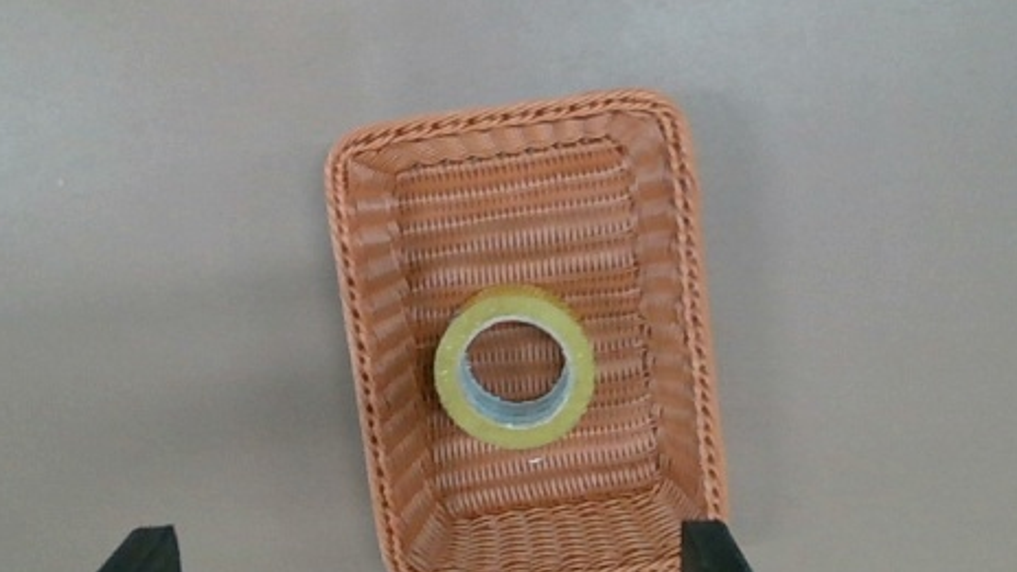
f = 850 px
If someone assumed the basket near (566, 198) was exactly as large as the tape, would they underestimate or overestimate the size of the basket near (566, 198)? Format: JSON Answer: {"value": "underestimate"}
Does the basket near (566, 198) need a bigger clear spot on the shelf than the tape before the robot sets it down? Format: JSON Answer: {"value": "yes"}
